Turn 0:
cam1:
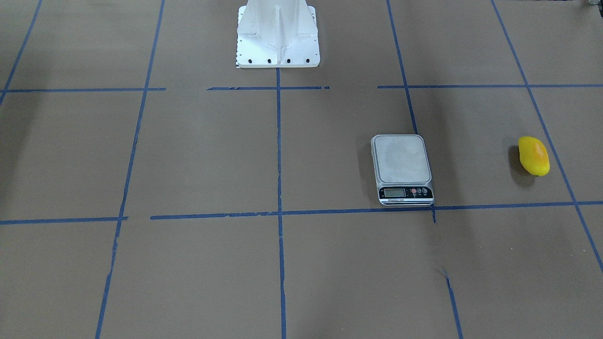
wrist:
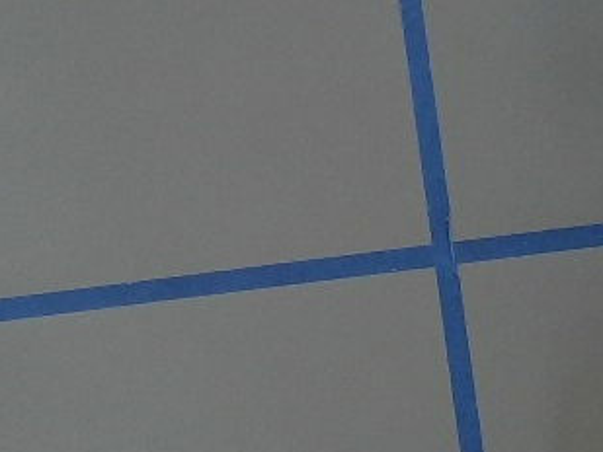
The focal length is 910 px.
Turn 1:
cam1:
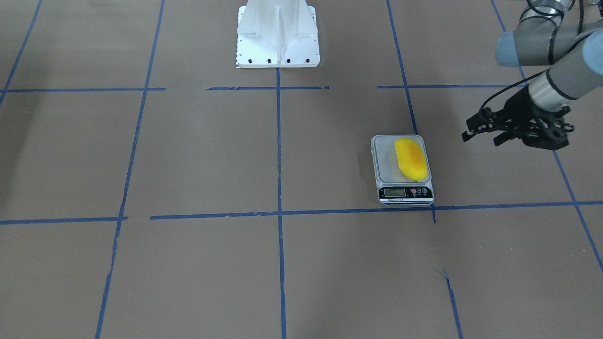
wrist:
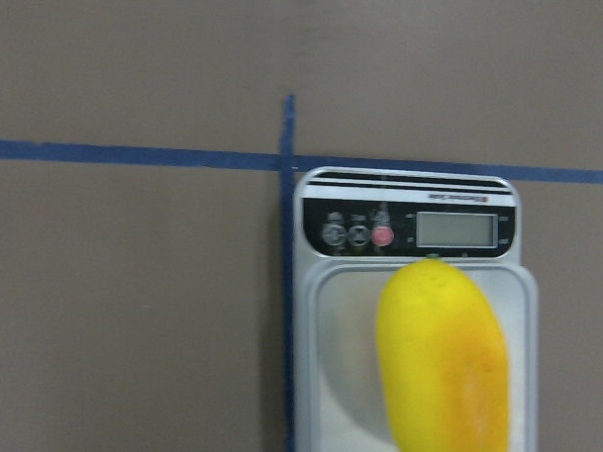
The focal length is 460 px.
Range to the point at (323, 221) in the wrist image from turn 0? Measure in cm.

Roughly 40.2 centimetres from the viewpoint.

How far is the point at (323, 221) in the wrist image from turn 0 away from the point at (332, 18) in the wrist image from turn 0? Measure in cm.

Just about 9.1 centimetres.

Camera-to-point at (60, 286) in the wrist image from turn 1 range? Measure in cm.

The depth is 25.1 centimetres.

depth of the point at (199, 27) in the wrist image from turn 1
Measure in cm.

It's 26.2 centimetres away.

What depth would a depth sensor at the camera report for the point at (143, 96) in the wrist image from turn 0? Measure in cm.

Roughly 40.6 centimetres from the viewpoint.

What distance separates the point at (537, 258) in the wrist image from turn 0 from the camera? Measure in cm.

40.0 centimetres from the camera.

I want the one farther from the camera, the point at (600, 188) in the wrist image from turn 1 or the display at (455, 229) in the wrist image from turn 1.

The point at (600, 188) in the wrist image from turn 1 is farther.

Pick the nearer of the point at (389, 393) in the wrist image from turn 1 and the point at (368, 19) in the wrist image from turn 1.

The point at (389, 393) in the wrist image from turn 1, it seems.

